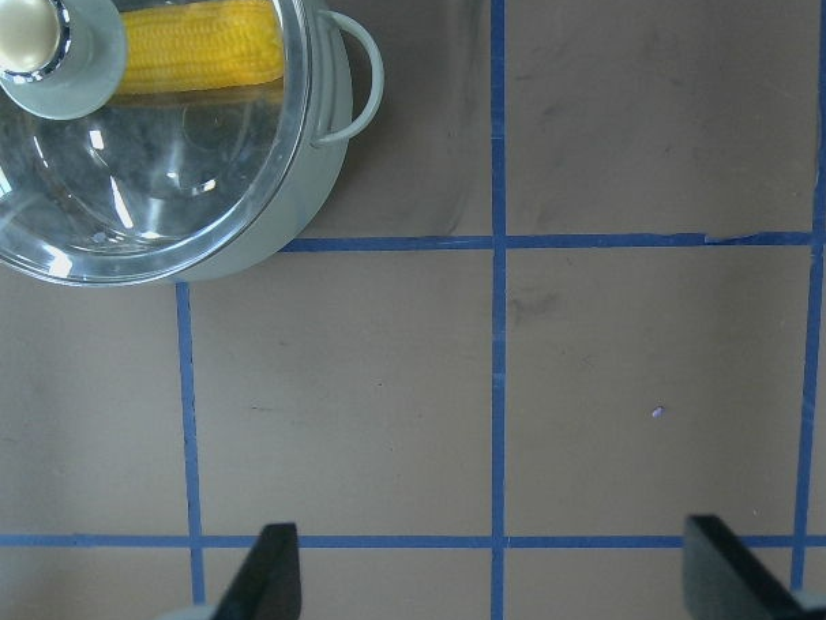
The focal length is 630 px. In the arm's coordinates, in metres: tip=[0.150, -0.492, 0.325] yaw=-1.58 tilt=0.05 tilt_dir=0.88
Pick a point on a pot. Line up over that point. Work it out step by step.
Pot: pixel (168, 184)
Where the gripper would land: (472, 348)
Gap right in the image ≈ -0.207 m
Gap up in the image ≈ 0.123 m
Image right, in the arm's axes = (cos(yaw), sin(yaw)) = (cos(-1.58), sin(-1.58)) = (-0.009, -1.000)
Image up, in the arm's axes = (-sin(yaw), cos(yaw)) = (1.000, -0.009)
Move = gap right * image right + gap up * image up = -0.207 * (-0.009, -1.000) + 0.123 * (1.000, -0.009) = (0.125, 0.206) m
Goal = tip + move = (0.150, -0.492) + (0.125, 0.206) = (0.275, -0.286) m
Distance to move = sqrt(0.125^2 + 0.206^2) = 0.241 m
Lined up to begin with (within 0.02 m)? 0.241 >= 0.02, so no
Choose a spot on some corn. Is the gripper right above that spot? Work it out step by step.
Corn: pixel (222, 44)
Where the gripper would land: (472, 348)
Gap right in the image ≈ -0.145 m
Gap up in the image ≈ 0.198 m
Image right, in the arm's axes = (cos(yaw), sin(yaw)) = (cos(-1.58), sin(-1.58)) = (-0.009, -1.000)
Image up, in the arm's axes = (-sin(yaw), cos(yaw)) = (1.000, -0.009)
Move = gap right * image right + gap up * image up = -0.145 * (-0.009, -1.000) + 0.198 * (1.000, -0.009) = (0.199, 0.143) m
Goal = tip + move = (0.150, -0.492) + (0.199, 0.143) = (0.349, -0.349) m
Distance to move = sqrt(0.199^2 + 0.143^2) = 0.245 m
Lined up (within 0.02 m)? 0.245 >= 0.02, so no
